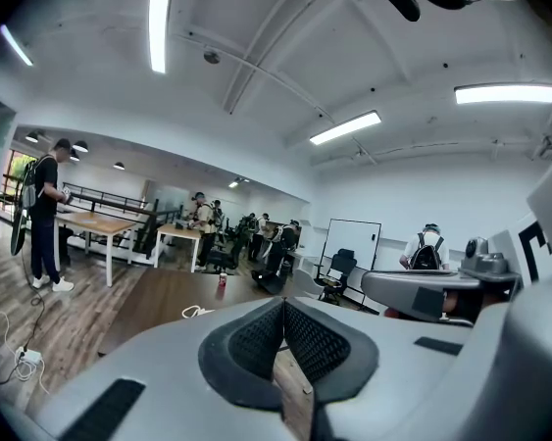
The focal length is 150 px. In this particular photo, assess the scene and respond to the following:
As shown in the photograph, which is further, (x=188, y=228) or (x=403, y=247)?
(x=188, y=228)

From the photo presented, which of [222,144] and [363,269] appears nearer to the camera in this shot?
[363,269]

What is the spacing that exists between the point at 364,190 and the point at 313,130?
1.655 meters

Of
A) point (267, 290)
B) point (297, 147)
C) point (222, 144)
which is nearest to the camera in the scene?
point (267, 290)

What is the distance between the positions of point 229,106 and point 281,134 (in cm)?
133.6

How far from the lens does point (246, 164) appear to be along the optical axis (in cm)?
303.0

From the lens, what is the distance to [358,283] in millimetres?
2401

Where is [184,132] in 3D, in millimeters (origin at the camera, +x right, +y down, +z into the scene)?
(-1737, -1669, 2332)

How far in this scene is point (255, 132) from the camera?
10.010 ft

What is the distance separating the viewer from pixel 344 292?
273.9cm

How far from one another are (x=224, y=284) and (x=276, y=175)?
2.908 m

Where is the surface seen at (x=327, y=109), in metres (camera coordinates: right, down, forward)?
(0.890, -1.962, 2.148)

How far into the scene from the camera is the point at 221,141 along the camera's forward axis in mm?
2713

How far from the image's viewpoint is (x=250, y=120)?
2.942 metres

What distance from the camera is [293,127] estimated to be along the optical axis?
2.908 metres

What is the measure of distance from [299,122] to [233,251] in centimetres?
287.3

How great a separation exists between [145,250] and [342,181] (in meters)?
4.566

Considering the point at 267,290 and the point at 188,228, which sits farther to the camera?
the point at 188,228

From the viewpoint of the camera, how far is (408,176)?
2122mm

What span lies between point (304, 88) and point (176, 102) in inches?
94.45

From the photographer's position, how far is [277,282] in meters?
1.091

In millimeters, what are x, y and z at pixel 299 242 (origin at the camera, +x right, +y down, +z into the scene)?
(678, 638, 4177)

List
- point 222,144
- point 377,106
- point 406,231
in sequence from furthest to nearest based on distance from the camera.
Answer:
point 222,144, point 406,231, point 377,106
